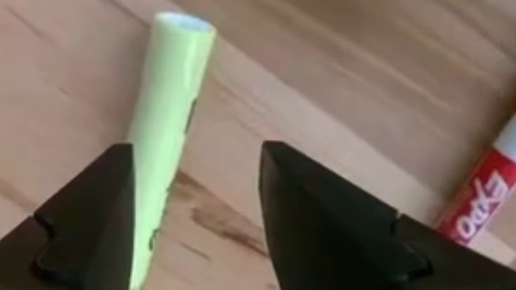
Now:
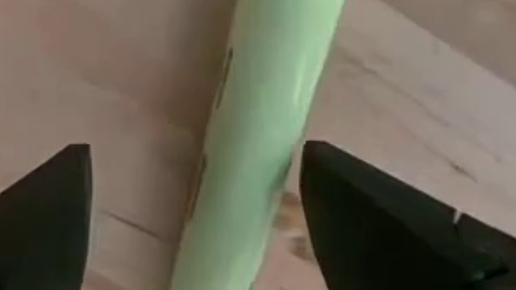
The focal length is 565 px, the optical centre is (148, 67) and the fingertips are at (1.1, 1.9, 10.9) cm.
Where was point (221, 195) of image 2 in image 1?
[141, 172]
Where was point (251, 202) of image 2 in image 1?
[157, 178]
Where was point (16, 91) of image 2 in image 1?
[17, 94]
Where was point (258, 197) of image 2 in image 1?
[157, 171]
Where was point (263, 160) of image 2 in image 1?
[159, 147]
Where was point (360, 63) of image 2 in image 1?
[229, 91]
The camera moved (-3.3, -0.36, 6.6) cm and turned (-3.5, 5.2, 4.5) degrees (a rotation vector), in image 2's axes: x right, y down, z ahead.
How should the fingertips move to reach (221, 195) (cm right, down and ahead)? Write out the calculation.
Match in image 1: (141, 172)
Lens distortion: small
Without the rotation = (141, 172) rotated by (3.5, -5.2, -4.5) degrees = (97, 139)
Parallax in x = 97 - 221 = -124 px
Pixels from centre = 97 - 148 = -51 px
Depth = (focal length × move right - pixels from centre × move ahead) / parallax = (565 × (-3.3) - (-51) × 6.6) / (-124) = (-1864.5 - (-336.6)) / (-124) = -1527.9 / (-124) = 12.3 cm
Right of the camera = (x - centre x) × depth / focal length = (221 - 148) × 12.3 / 565 = 1.6 cm
Down from the camera = (y - centre y) × depth / focal length = (195 - 67) × 12.3 / 565 = 2.8 cm
From the fingertips = (right, down, depth) - fingertips = (1.6, 2.8, 12.3) - (1.1, 1.9, 10.9) = (0.5, 0.9, 1.4) cm
If I closed now, would that point be between the fingertips? maybe
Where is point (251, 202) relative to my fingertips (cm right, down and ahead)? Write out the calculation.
Match in image 1: (157, 178)
Lens distortion: small
Without the rotation = (157, 178) rotated by (3.5, -5.2, -4.5) degrees = (113, 144)
Parallax in x = 113 - 251 = -138 px
Pixels from centre = 113 - 148 = -35 px
Depth = (focal length × move right - pixels from centre × move ahead) / parallax = (565 × (-3.3) - (-35) × 6.6) / (-138) = (-1864.5 - (-231)) / (-138) = -1633.5 / (-138) = 11.8 cm
Right of the camera = (x - centre x) × depth / focal length = (251 - 148) × 11.8 / 565 = 2.2 cm
Down from the camera = (y - centre y) × depth / focal length = (202 - 67) × 11.8 / 565 = 2.8 cm
From the fingertips = (right, down, depth) - fingertips = (2.2, 2.8, 11.8) - (1.1, 1.9, 10.9) = (1.1, 0.9, 0.9) cm
If I closed now, would that point be between the fingertips? maybe
